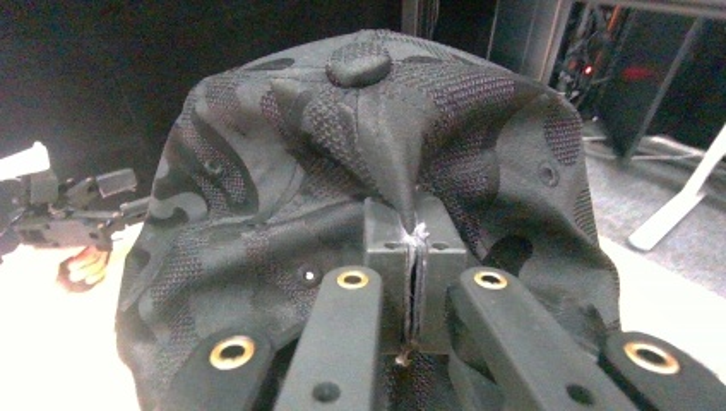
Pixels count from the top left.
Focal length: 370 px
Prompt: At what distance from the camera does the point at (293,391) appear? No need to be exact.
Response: Approx. 5 cm

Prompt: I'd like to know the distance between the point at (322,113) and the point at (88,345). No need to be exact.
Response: Approx. 43 cm

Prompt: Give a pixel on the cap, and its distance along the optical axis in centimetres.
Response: (377,161), 10 cm

